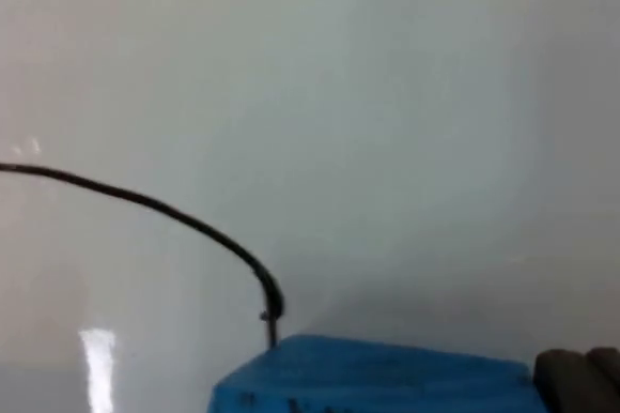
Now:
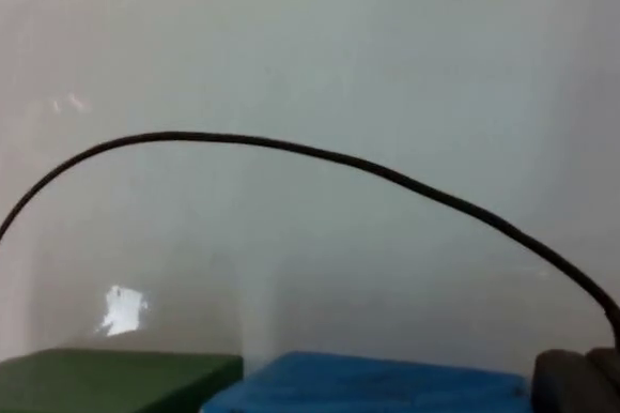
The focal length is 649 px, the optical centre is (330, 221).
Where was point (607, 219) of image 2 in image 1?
[253, 193]
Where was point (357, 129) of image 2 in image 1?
[47, 144]
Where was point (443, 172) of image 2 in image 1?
[121, 172]
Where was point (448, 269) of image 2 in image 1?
[135, 256]
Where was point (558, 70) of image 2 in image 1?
[200, 70]
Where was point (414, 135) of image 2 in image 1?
[93, 142]
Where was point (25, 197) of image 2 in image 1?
out of view
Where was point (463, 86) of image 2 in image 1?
[127, 93]
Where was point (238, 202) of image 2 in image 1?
out of view
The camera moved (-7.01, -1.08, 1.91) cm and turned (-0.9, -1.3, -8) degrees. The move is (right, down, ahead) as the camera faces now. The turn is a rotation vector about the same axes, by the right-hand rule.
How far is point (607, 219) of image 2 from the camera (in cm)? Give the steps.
Match in image 1: (253, 193)
Lens distortion: small
With the camera's turn undone = (253, 193) rotated by (0.9, 1.3, 8) degrees = (273, 173)
Parallax in x = 273 - 607 = -334 px
Pixels from centre = 273 - 330 = -57 px
Depth = (focal length * move right - pixels from centre * move ahead) / parallax = (649 * (-7.01) - (-57) * 1.91) / (-334) = (-4549.49 - (-108.87)) / (-334) = -4440.62 / (-334) = 13.3 cm
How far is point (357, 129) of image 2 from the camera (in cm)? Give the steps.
Match in image 1: (47, 144)
Lens distortion: small
With the camera's turn undone = (47, 144) rotated by (0.9, 1.3, 8) degrees = (78, 97)
Parallax in x = 78 - 357 = -279 px
Pixels from centre = 78 - 330 = -252 px
Depth = (focal length * move right - pixels from centre * move ahead) / parallax = (649 * (-7.01) - (-252) * 1.91) / (-279) = (-4549.49 - (-481.32)) / (-279) = -4068.17 / (-279) = 14.6 cm
